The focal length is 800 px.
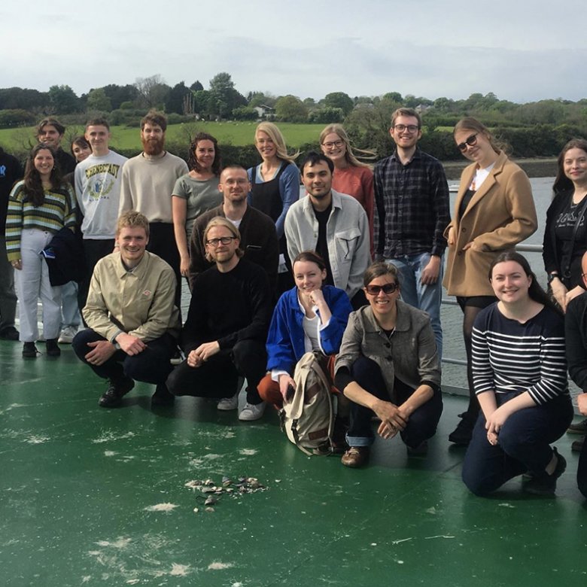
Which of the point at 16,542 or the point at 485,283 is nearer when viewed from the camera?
the point at 16,542

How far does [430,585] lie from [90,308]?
2.69 metres

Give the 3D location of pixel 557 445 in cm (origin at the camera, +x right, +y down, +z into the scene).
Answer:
(126, 72, 382)

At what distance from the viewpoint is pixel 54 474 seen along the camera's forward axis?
137 inches

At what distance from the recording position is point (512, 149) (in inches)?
153

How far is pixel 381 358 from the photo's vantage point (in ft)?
11.8

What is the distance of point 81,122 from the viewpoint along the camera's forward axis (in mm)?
14352

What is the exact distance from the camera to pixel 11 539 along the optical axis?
2848 mm

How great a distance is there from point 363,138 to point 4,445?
268cm

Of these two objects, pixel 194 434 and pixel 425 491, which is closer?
pixel 425 491

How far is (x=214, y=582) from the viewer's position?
252 centimetres

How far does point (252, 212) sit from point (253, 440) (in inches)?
48.9

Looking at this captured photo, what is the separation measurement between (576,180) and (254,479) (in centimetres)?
193

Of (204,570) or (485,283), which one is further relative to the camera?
(485,283)

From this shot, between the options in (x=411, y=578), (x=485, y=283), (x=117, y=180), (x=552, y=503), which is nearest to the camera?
(x=411, y=578)

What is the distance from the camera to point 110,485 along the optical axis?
3342mm

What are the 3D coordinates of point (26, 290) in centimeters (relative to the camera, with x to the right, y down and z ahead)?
(-185, -2, 557)

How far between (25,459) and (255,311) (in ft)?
4.42

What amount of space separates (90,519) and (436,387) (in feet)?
5.08

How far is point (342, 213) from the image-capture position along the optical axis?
13.6 feet

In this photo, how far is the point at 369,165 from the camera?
453 cm

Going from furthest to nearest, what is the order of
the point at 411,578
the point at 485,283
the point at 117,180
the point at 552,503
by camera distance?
the point at 117,180 > the point at 485,283 > the point at 552,503 > the point at 411,578

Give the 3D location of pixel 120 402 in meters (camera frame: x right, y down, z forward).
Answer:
(-0.98, 0.62, 4.52)
